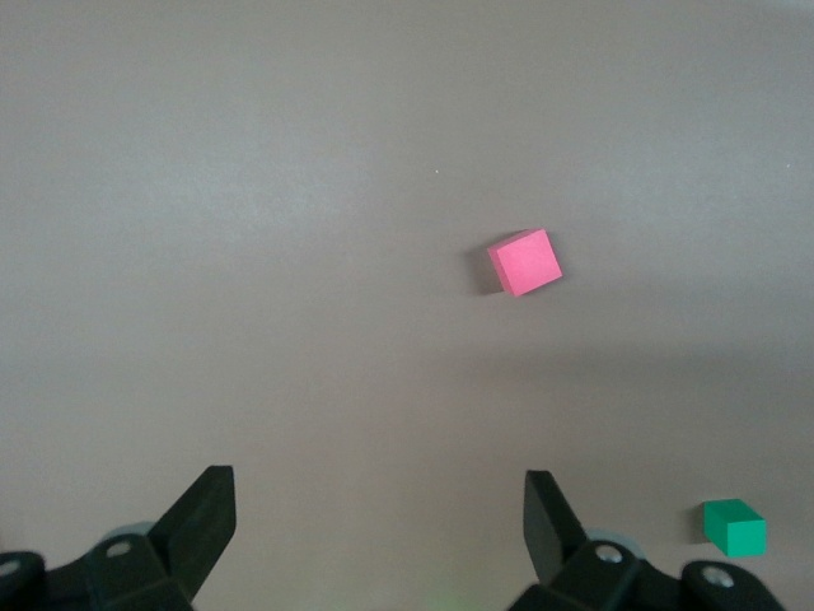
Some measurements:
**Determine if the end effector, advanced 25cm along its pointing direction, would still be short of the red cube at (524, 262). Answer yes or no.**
Yes

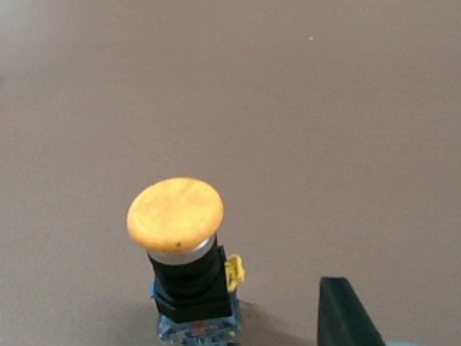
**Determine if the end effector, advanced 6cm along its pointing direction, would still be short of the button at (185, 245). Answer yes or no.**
No

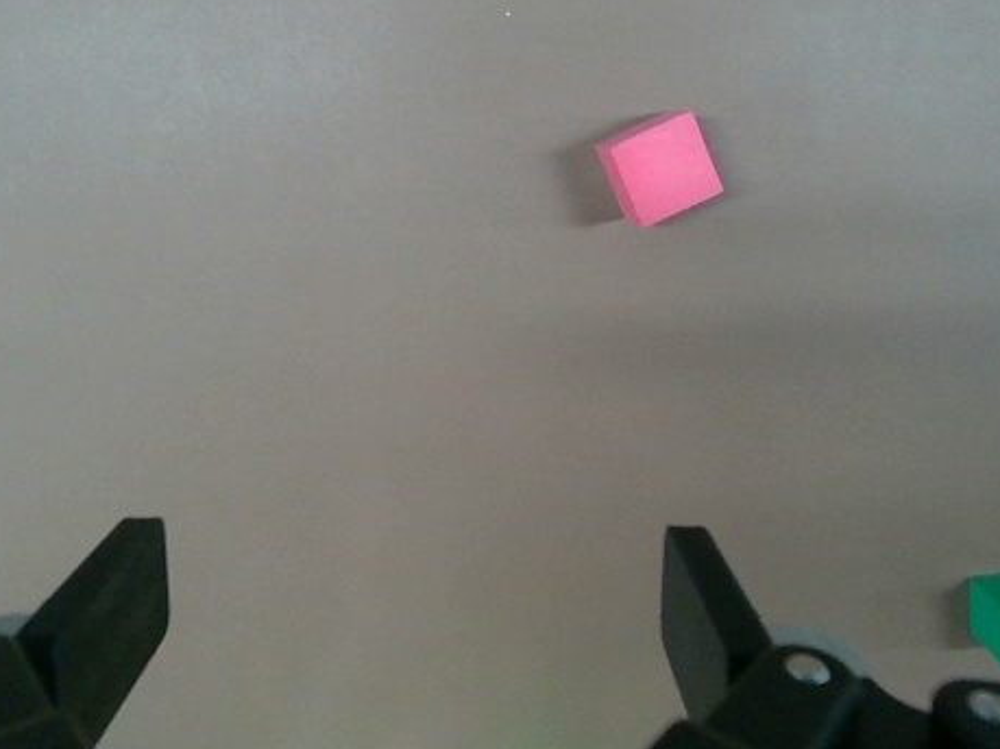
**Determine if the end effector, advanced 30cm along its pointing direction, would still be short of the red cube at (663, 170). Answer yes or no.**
Yes

